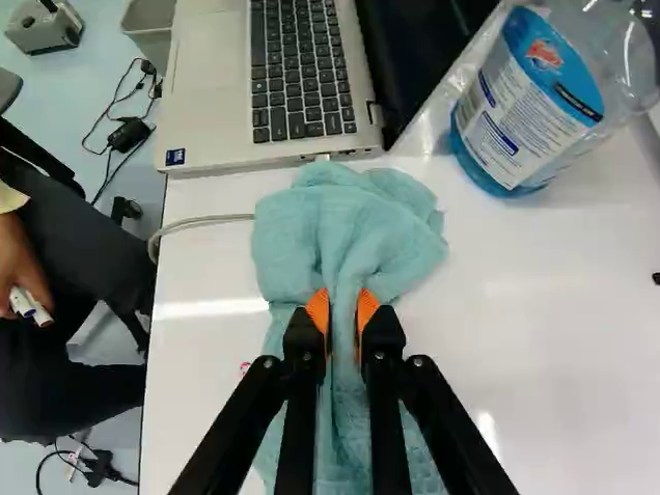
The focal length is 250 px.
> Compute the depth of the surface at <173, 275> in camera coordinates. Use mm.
approximately 224 mm
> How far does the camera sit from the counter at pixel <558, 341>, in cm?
approximately 19.2 cm
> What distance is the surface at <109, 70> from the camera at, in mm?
approximately 1436 mm
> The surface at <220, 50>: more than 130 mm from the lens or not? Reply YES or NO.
YES
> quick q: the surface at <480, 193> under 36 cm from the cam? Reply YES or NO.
YES
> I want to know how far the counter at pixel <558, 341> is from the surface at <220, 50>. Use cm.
approximately 44.4 cm
